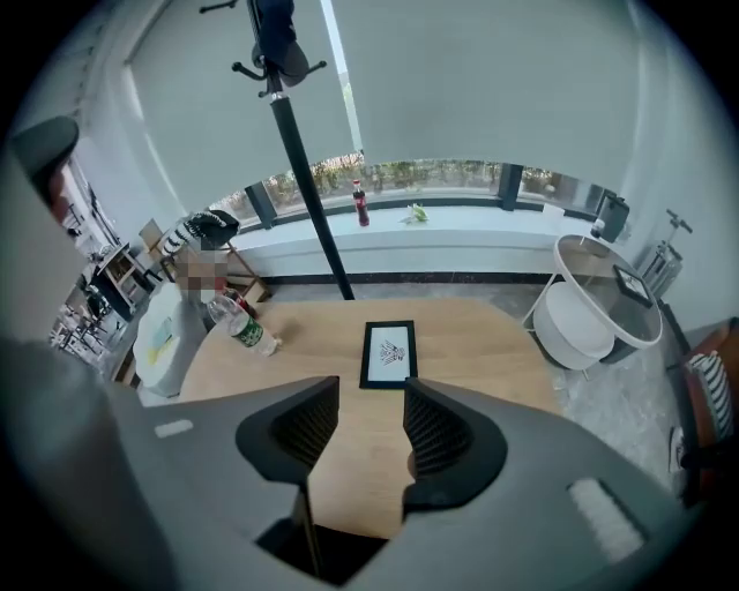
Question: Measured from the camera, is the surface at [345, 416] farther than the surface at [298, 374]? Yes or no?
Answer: no

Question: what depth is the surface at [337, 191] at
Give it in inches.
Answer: 43.1

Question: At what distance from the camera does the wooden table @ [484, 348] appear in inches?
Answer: 12.8

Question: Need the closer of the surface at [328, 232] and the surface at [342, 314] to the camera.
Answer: surface at [342, 314]

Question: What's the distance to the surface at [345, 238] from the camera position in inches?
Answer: 36.0

